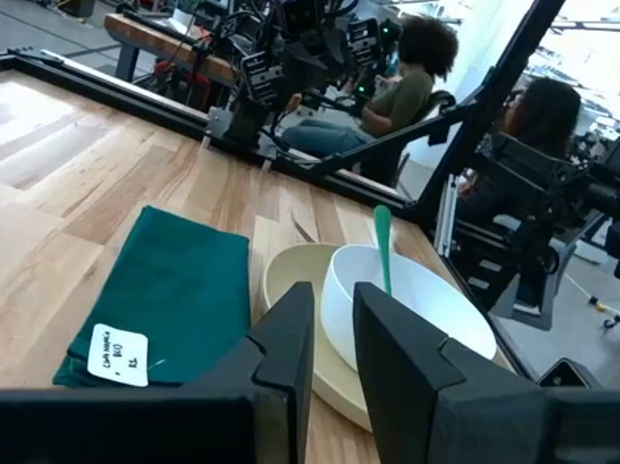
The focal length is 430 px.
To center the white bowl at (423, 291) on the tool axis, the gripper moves 4.5 inches right and 6.1 inches down.
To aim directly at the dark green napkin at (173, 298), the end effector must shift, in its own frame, down.
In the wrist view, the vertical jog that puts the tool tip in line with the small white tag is 4.1 inches down.
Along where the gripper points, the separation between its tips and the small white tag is 5.2 inches.
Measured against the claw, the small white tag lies left.
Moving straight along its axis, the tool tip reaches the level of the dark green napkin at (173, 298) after 8.0 inches.
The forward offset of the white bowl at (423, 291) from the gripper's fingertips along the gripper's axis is 11.8 inches.
